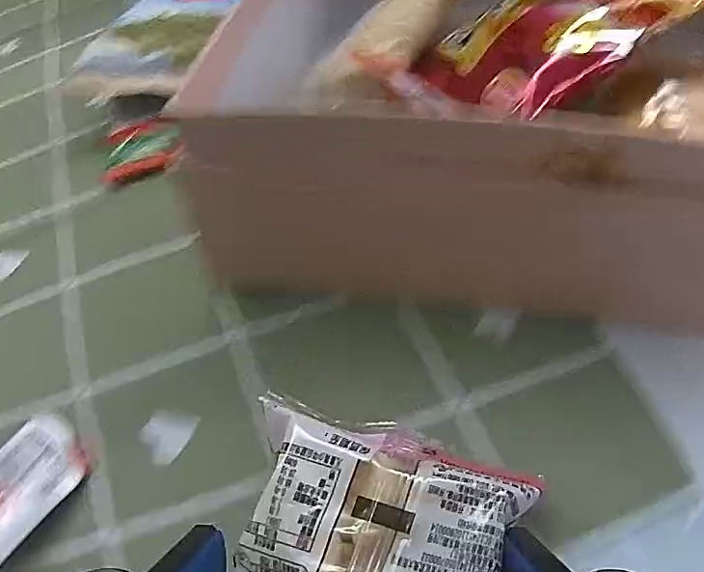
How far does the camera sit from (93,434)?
19.6 centimetres

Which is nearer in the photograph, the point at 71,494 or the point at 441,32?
the point at 71,494

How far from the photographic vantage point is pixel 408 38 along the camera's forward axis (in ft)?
0.922

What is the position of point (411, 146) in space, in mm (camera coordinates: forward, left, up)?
(174, -14, 34)

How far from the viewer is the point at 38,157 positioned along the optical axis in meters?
0.293

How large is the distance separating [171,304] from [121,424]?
4.5cm

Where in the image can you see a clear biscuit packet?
[378,569]

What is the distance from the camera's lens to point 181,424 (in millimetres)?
196

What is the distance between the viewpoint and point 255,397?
0.653 feet

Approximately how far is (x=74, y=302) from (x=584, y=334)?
16.4cm

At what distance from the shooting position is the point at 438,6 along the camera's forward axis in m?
0.301

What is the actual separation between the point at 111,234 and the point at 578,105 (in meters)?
0.170

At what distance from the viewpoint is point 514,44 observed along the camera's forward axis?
247 mm

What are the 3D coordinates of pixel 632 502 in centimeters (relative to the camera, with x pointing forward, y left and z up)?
(16.7, -7.2, -5.4)

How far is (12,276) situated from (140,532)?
12.0 cm

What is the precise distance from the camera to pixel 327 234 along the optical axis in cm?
20.1

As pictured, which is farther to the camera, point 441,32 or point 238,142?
point 441,32
